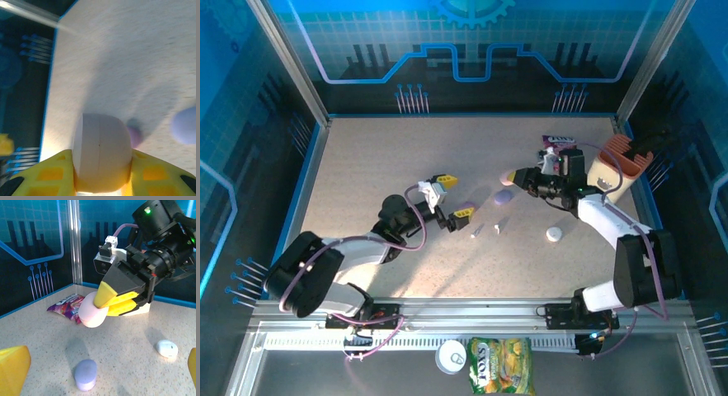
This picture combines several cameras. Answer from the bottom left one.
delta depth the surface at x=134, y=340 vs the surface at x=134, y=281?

by 19.1 cm

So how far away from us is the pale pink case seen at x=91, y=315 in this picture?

It's about 23.2 cm away.

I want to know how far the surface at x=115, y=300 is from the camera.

Its depth is about 23.3 cm.

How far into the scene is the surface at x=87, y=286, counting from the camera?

Its depth is about 87.3 cm.

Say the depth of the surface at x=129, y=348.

The surface at x=129, y=348 sits about 39.6 cm away.

